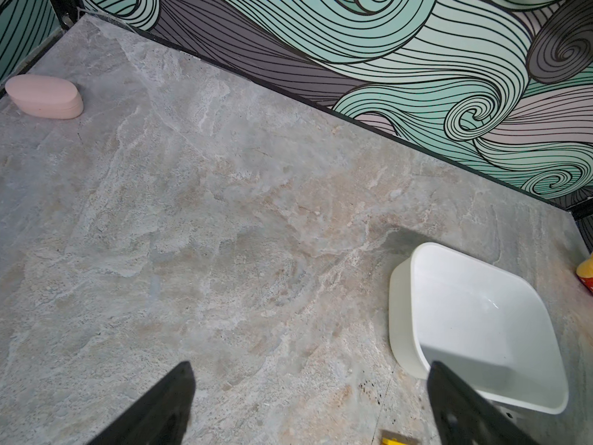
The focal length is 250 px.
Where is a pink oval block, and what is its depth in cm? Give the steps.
Position in the image: (45, 96)
Endpoints: (41, 116), (46, 76)
Size in pixels = sqrt((46 - 41)**2 + (116 - 76)**2) = 40 px
True size ~ 4.4 cm
Depth = focal length * true size / size in pixels = 250 * 4.4 / 40 = 27.5 cm
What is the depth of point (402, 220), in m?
0.435
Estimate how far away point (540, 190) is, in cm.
68.1
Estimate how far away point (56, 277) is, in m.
0.239
